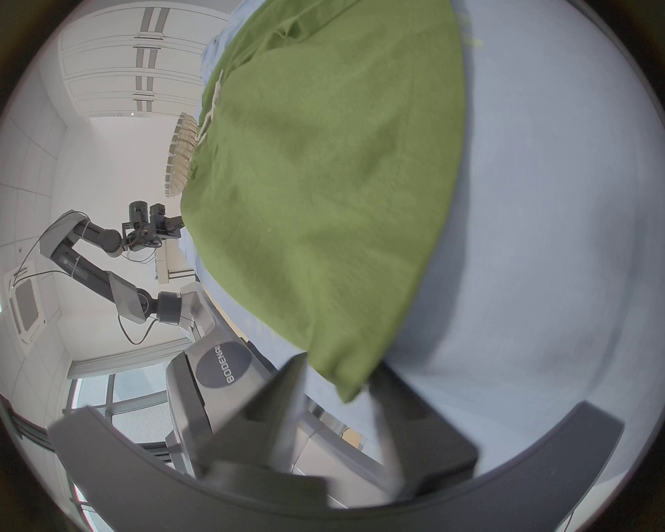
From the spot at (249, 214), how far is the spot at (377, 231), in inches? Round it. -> The distance is about 4 inches.
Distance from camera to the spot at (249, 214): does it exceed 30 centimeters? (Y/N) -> N
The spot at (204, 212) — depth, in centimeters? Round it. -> Depth: 17 centimeters.
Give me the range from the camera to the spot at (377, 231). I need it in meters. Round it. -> Depth: 0.06 meters.
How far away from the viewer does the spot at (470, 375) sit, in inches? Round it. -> 2 inches from the camera.
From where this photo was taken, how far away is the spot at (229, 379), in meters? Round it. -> The camera is 0.17 meters from the spot at (229, 379).
